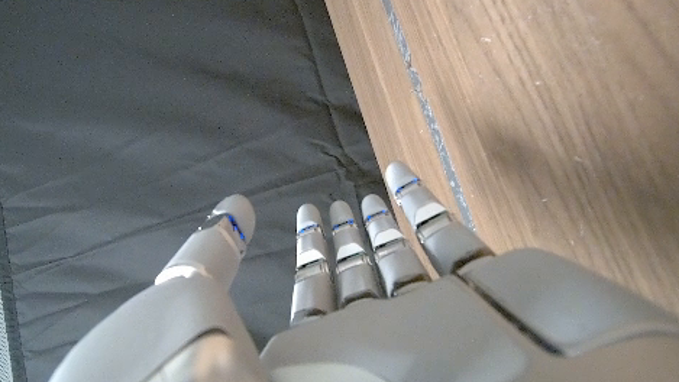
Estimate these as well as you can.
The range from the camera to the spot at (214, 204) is 52.1 cm.
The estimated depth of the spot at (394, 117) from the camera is 34.3 cm.
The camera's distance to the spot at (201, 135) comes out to 53.6 cm.
